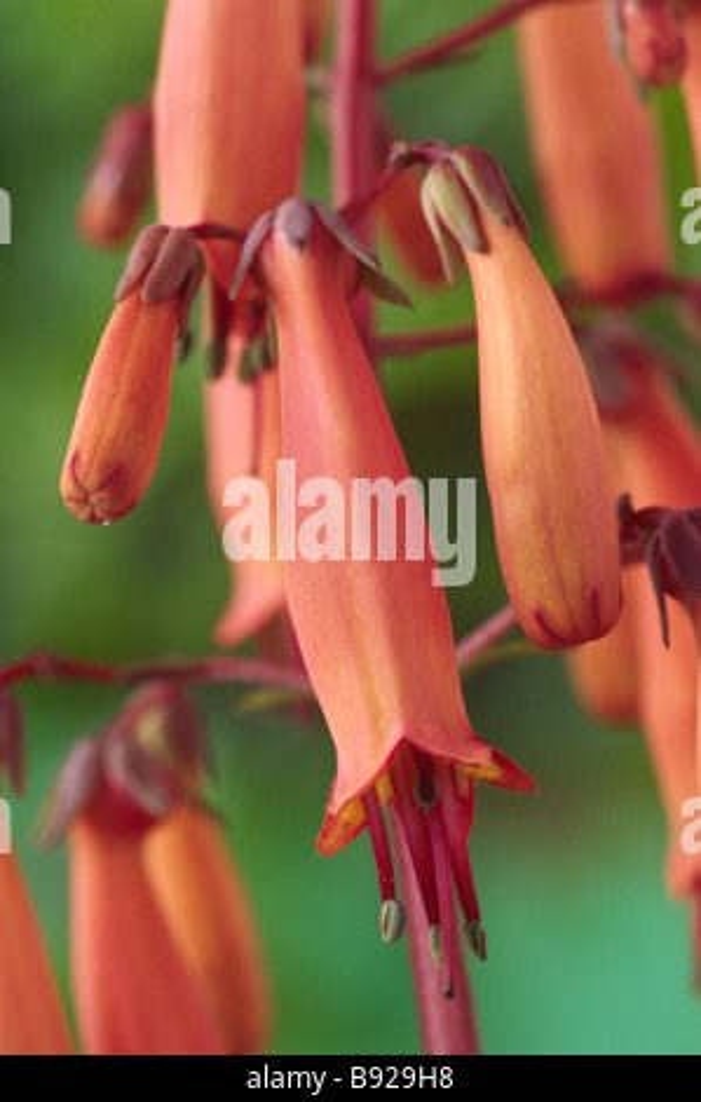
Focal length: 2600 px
Depth to the spot at (240, 64), please. I need it in mm. Format: JSON
Answer: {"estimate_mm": 194}
Camera distance of the unopened flower bud @ (132, 381)? I need it in mm. Format: JSON
Answer: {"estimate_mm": 174}
Find the distance between the stamen @ (444, 896) and the unopened flower bud @ (132, 381). I need it in mm. Format: JSON
Answer: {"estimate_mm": 41}
depth from camera for the narrow flower tube @ (366, 589)
I need it in mm. Format: JSON
Answer: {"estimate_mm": 174}
